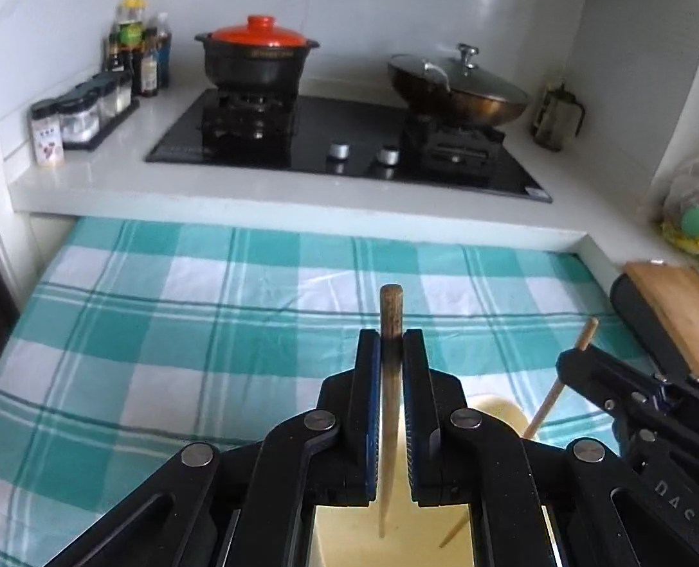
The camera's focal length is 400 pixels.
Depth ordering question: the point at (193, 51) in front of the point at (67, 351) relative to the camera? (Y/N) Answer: N
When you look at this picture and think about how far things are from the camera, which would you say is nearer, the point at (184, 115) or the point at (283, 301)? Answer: the point at (283, 301)
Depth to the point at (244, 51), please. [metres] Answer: about 0.598 meters
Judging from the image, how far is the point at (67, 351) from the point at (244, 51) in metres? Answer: about 0.555 meters
